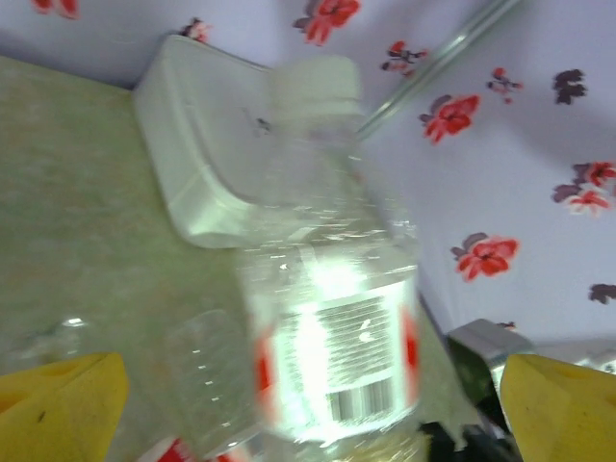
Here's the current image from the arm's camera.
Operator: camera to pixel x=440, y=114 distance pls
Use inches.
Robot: 29.2 inches.
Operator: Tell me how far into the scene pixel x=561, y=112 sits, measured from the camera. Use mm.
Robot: 615 millimeters.
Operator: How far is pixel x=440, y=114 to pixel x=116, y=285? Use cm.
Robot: 65.2 centimeters.
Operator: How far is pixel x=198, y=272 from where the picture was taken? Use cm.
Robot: 41.6 centimeters.
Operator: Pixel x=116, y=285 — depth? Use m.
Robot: 0.348 meters.
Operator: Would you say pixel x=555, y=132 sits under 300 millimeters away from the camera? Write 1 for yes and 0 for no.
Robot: 0
